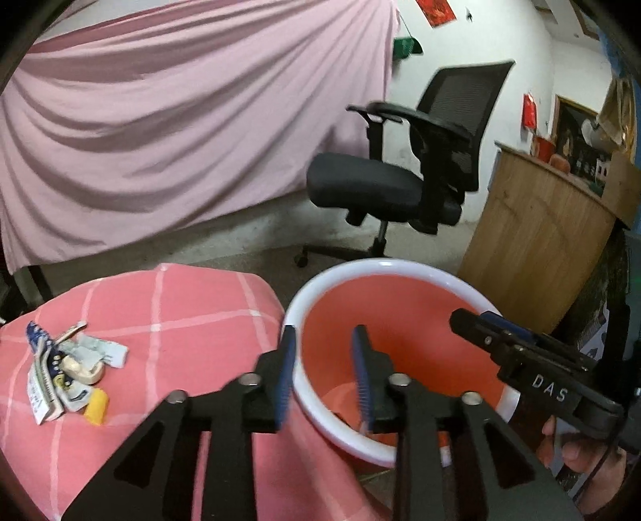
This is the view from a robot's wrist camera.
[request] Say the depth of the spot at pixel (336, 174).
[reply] 621 millimeters
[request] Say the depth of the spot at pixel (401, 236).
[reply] 1438 millimeters
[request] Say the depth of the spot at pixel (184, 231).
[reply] 959 millimeters
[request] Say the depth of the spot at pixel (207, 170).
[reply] 797 millimeters
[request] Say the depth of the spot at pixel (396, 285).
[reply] 352 millimeters
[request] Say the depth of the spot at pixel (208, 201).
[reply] 858 millimeters
